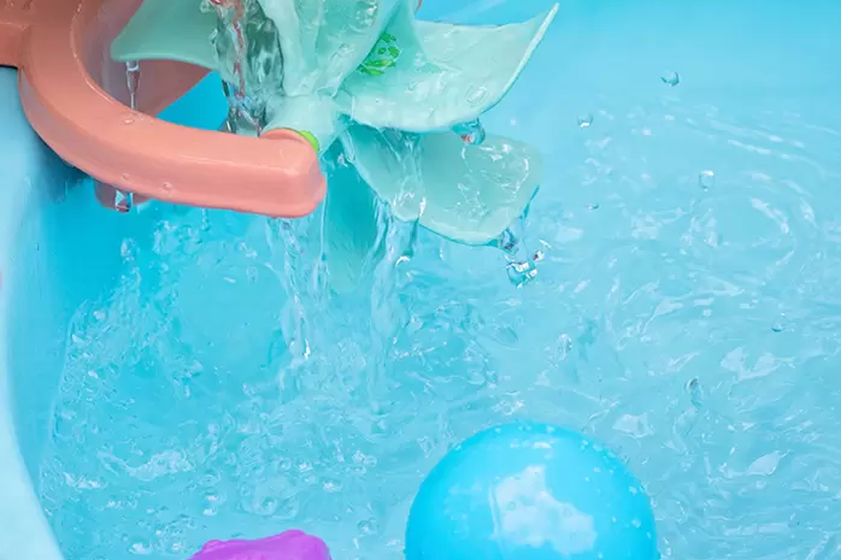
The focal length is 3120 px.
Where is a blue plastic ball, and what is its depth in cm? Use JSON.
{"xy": [530, 523], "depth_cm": 67.8}
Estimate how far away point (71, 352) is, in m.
0.77
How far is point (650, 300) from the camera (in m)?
0.83
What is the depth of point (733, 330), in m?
0.82
